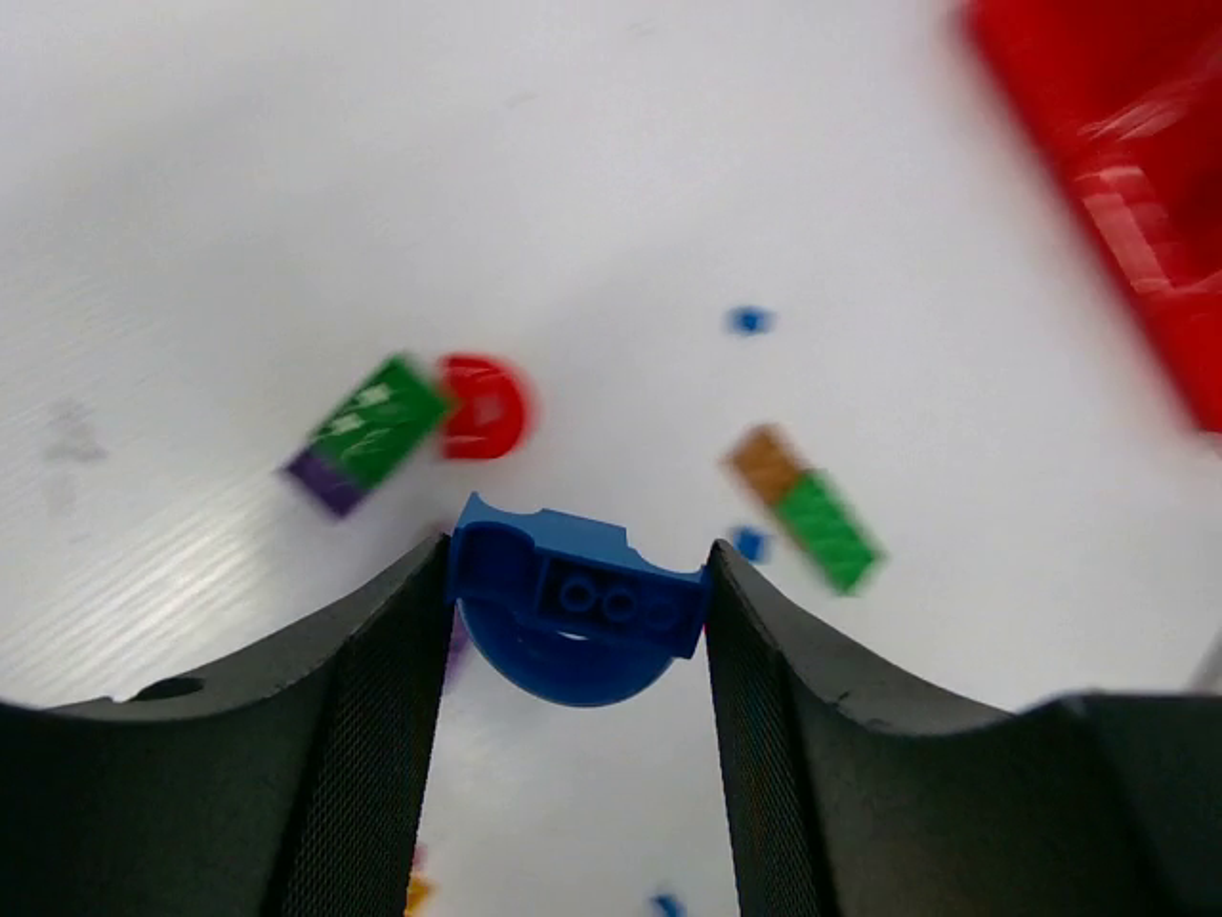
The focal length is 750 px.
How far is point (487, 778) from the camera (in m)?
0.32
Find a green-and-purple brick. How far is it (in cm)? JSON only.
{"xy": [367, 434], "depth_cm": 28.1}
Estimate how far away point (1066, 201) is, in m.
0.47
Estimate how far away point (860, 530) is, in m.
0.40
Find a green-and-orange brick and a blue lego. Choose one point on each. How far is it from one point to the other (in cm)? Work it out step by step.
Green-and-orange brick: at (806, 511), depth ~ 38.4 cm
Blue lego: at (575, 614), depth ~ 13.4 cm
Difference in the image plane ~ 10.8 cm
Depth difference = 38.4 - 13.4 = 25.0 cm
Straight-line distance = sqrt(difference in the image plane**2 + depth difference**2) = sqrt(10.8**2 + 25.0**2) = 27.2 cm
